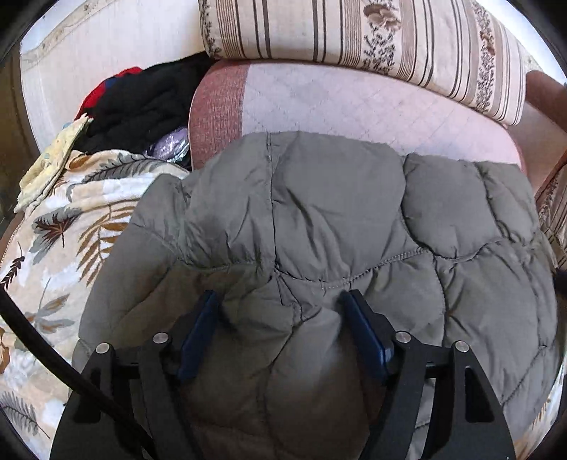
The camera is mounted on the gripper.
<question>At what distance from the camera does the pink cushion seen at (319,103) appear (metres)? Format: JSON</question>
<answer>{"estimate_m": 0.250}</answer>
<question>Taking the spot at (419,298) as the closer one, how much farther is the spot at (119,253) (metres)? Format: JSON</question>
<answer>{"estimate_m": 0.025}</answer>
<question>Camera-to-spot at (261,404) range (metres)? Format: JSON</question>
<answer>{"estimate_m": 0.074}</answer>
